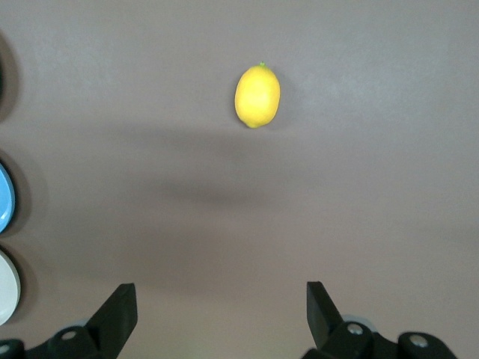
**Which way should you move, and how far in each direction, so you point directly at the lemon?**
right: 3.4cm / up: 14.7cm

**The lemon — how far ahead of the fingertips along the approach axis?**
24.7cm

